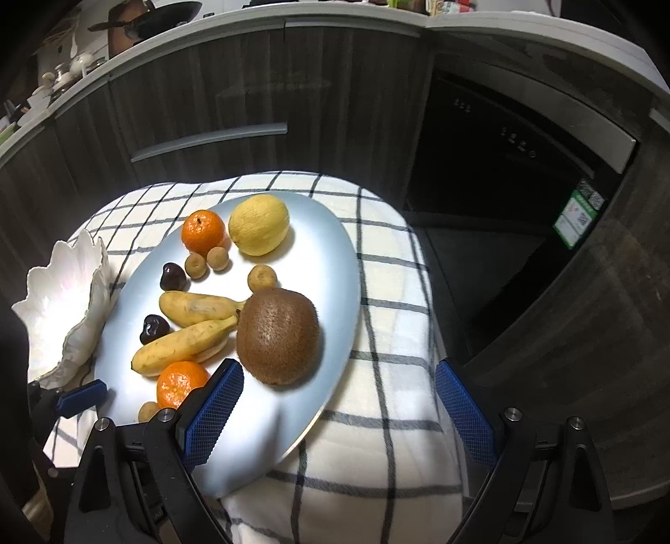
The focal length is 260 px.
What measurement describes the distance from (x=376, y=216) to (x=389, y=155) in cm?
57.9

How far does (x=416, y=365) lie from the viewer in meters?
0.19

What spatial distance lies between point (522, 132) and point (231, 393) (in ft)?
1.53

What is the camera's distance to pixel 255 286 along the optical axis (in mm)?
203

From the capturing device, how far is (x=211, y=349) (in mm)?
169

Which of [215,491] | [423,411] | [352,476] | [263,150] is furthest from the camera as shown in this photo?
[263,150]

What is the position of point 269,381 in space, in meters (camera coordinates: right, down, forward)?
(-0.045, 0.059, 0.152)

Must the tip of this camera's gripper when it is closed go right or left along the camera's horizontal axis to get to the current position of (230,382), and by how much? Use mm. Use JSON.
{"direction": "left", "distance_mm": 47}

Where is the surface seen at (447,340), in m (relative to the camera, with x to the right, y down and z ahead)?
(0.270, 0.130, 0.595)

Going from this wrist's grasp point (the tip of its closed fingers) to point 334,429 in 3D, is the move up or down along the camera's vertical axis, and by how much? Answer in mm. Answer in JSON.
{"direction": "down", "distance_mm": 62}

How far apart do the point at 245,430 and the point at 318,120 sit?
769 millimetres

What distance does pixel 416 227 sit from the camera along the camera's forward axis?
0.78 metres

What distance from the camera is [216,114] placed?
575 millimetres

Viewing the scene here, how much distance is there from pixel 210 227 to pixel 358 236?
0.506ft

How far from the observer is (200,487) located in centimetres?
11.1

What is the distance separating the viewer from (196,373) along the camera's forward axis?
0.14 metres

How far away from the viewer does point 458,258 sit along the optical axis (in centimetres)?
54.7

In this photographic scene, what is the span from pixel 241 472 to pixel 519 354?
1.353ft

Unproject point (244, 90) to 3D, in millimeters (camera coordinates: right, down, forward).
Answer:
(-266, -559, 531)

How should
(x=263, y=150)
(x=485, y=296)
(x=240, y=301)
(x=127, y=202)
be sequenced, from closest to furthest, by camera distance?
(x=240, y=301) < (x=127, y=202) < (x=485, y=296) < (x=263, y=150)

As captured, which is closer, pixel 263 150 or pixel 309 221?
pixel 309 221

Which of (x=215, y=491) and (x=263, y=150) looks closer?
(x=215, y=491)

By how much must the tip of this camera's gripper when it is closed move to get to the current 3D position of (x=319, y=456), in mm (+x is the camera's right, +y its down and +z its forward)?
(-14, 78, 19)

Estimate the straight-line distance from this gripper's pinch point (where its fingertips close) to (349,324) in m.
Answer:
0.06

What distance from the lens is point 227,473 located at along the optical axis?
12.2cm

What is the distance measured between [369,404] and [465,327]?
43.0 centimetres

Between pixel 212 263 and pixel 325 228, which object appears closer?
pixel 212 263
